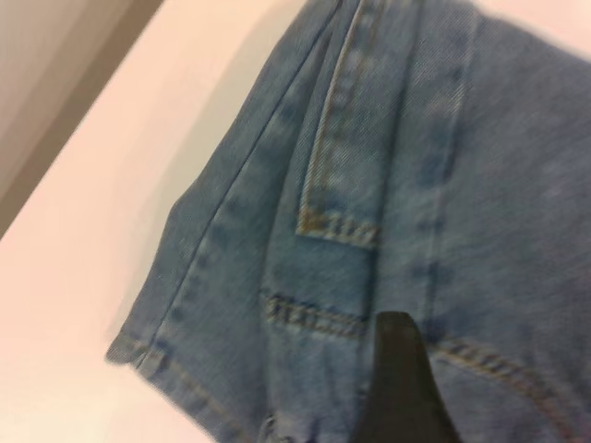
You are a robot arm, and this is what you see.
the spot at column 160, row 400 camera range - 303 millimeters
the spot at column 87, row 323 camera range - 307 millimeters
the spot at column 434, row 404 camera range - 90 millimeters
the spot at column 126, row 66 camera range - 296 millimeters
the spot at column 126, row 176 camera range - 299 millimeters
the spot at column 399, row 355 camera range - 104 millimeters
